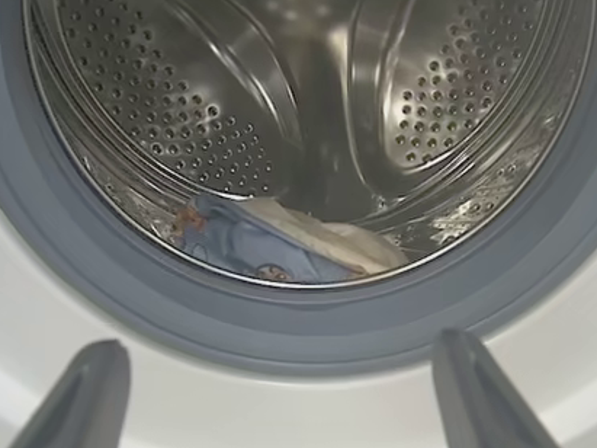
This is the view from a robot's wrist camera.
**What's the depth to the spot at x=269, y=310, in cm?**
39.8 centimeters

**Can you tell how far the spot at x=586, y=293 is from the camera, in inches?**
14.8 inches

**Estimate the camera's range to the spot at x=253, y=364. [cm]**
38.6 centimeters

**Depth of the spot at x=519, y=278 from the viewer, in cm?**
36.7 centimeters

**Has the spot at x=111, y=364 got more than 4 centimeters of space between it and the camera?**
yes

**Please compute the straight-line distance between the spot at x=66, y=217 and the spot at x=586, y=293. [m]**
0.270 meters

